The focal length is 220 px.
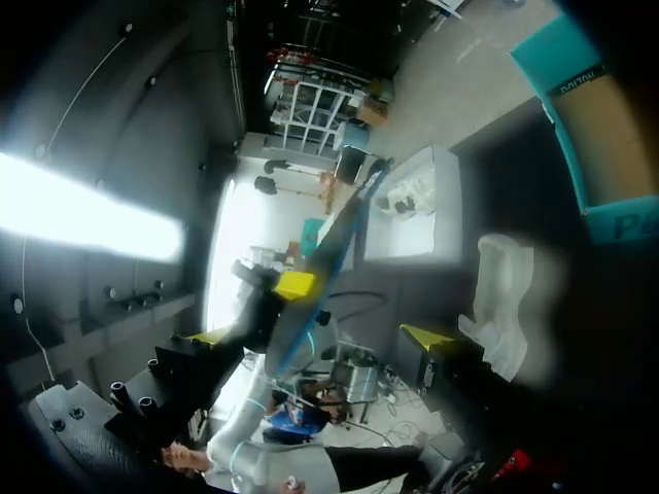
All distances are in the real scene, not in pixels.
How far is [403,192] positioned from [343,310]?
2.612 ft

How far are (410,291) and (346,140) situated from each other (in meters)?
3.367

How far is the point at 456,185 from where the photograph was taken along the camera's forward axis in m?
0.455

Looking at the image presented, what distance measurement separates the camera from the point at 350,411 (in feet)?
7.464

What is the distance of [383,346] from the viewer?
713 millimetres

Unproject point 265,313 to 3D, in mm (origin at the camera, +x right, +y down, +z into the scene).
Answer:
(-74, 82, 264)

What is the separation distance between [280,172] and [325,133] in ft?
4.461

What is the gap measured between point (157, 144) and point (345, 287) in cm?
329.5

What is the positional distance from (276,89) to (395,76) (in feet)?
8.804

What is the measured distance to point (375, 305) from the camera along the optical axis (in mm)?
838

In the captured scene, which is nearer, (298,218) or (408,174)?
(408,174)

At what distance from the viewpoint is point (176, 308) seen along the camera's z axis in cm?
354.4

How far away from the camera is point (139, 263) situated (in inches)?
102.83

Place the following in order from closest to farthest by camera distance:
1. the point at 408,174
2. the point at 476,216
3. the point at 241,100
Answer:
the point at 476,216, the point at 408,174, the point at 241,100

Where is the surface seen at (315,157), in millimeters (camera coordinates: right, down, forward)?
(-171, -2141, 4751)

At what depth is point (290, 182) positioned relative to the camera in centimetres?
468.5

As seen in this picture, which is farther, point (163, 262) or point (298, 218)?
point (298, 218)

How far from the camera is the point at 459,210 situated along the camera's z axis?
1.478ft

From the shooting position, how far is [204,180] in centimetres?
441.3

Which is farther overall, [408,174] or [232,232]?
[232,232]

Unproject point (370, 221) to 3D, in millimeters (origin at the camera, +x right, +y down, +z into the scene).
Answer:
(176, -104, 792)

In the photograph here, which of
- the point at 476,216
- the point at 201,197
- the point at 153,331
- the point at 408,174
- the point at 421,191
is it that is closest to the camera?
the point at 476,216

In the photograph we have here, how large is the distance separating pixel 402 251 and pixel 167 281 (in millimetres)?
4642
